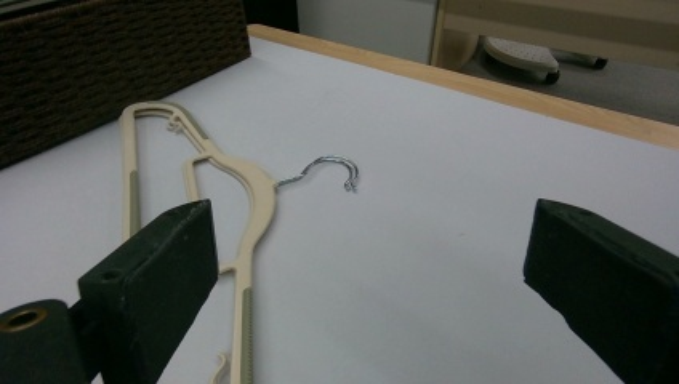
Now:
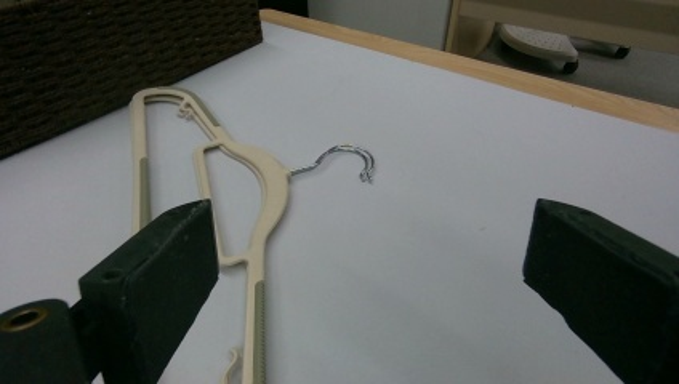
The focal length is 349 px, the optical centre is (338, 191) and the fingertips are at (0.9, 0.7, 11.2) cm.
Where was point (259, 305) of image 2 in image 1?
[246, 312]
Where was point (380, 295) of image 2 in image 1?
[367, 299]
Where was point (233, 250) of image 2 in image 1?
[221, 259]
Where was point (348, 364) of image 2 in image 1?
[335, 365]
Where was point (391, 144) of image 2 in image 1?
[375, 155]
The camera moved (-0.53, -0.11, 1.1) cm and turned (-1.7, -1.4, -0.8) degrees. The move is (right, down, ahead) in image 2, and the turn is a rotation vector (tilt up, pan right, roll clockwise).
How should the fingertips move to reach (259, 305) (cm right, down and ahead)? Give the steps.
Match in image 1: (246, 312)
Lens distortion: small
Corrected for the turn = (246, 312) rotated by (1.7, 1.4, 0.8) degrees = (254, 299)
Shift in y = 299 - 305 = -6 px, too small to triangulate
Estimated depth ~ 22.3 cm
Right of the camera = (x - centre x) * depth / focal length = (259 - 338) * 22.3 / 349 = -5.0 cm
Down from the camera = (y - centre y) * depth / focal length = (305 - 191) * 22.3 / 349 = 7.3 cm
Offset = (right, down, depth) - fingertips = (-5.0, 7.3, 22.3) - (0.9, 0.7, 11.2) = (-5.9, 6.6, 11.1) cm
If I closed now, would that point be between the fingertips? no
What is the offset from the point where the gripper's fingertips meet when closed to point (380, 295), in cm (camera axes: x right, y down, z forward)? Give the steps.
Match in image 1: (367, 299)
Lens distortion: small
Corrected for the turn = (367, 299) rotated by (1.7, 1.4, 0.8) degrees = (374, 288)
Shift in y = 288 - 295 = -7 px, too small to triangulate
Estimated depth ~ 23.2 cm
Right of the camera = (x - centre x) * depth / focal length = (380 - 338) * 23.2 / 349 = 2.8 cm
Down from the camera = (y - centre y) * depth / focal length = (295 - 191) * 23.2 / 349 = 6.9 cm
Offset = (right, down, depth) - fingertips = (2.8, 6.9, 23.2) - (0.9, 0.7, 11.2) = (1.9, 6.2, 12.0) cm
If I closed now, would that point be between the fingertips? no
